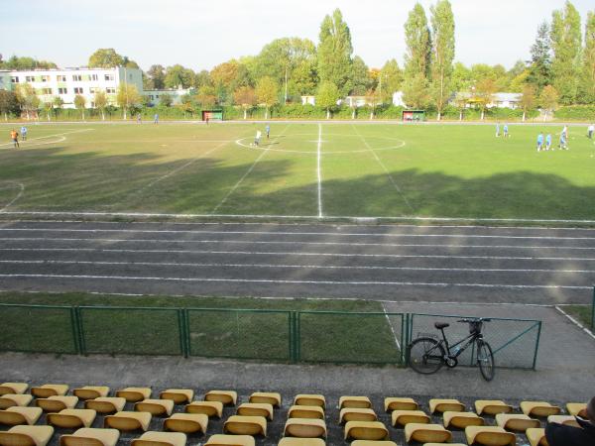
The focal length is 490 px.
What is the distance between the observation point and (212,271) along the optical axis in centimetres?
1639

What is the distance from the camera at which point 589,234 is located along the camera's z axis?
2012cm

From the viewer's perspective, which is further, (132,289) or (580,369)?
(132,289)

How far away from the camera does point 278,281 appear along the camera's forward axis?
15539 mm

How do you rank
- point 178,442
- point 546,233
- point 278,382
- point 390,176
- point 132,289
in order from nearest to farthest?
point 178,442 < point 278,382 < point 132,289 < point 546,233 < point 390,176

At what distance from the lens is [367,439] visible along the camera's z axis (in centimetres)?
677

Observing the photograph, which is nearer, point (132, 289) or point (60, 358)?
point (60, 358)

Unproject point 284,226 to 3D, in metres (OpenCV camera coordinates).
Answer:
(-0.58, 0.15, 21.16)

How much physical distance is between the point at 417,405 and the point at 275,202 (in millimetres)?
17535

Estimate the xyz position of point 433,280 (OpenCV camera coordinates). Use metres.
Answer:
(4.35, 1.85, 15.62)

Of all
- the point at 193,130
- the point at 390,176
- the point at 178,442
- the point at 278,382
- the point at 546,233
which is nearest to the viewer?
the point at 178,442

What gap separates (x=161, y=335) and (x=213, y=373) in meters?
2.18

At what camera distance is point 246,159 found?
130 ft

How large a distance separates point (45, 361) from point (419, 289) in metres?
10.2

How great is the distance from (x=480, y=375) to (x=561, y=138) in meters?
43.8

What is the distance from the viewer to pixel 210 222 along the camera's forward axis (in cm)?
2173

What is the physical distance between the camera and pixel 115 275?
16062mm

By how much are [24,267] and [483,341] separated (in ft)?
48.9

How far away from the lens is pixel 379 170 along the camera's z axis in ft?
111

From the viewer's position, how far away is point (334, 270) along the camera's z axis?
54.2ft

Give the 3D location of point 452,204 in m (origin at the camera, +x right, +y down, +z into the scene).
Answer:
(7.79, -0.92, 24.59)

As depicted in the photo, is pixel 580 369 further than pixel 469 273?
No

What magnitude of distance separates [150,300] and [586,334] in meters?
11.4
